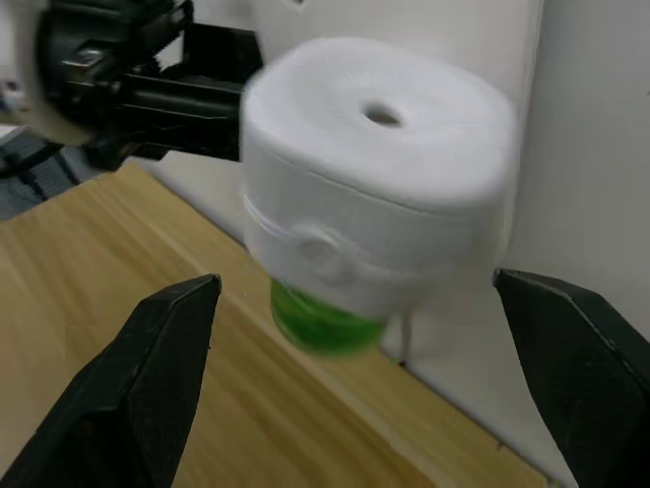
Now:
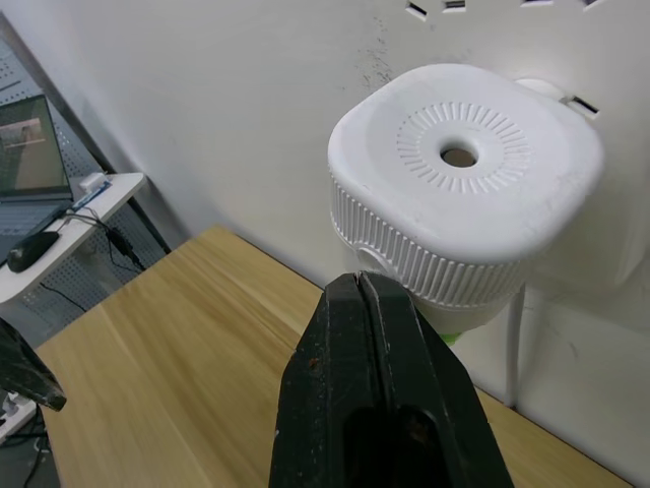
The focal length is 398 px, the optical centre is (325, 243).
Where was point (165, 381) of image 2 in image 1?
[57, 308]
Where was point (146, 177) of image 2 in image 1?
hidden
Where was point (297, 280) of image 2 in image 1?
[204, 224]
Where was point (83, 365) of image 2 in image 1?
out of view
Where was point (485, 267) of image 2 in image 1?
moved
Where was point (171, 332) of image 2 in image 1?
[69, 263]
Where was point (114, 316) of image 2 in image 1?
[7, 244]
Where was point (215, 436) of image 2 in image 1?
hidden
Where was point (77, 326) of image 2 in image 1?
out of view
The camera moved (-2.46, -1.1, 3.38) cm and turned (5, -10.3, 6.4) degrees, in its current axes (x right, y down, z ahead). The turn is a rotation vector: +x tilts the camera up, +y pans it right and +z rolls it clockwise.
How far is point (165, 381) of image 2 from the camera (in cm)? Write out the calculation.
Same point in image 1: (57, 308)
Lens distortion: small
Without the rotation = (57, 308) rotated by (-5, 10.3, -6.4) degrees = (156, 360)
Parallax in y = 360 - 381 = -21 px
Pixels from centre = 360 - 243 = 117 px
Depth = (focal length * move down - pixels from centre * move ahead) / parallax = (398 * (-1.1) - 117 * 3.38) / (-21) = (-437.8 - 395.46) / (-21) = -833.26 / (-21) = 39.7 cm
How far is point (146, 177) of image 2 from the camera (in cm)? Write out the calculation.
Same point in image 1: hidden, so can't triangulate
Depth by eye ~ 87.9 cm
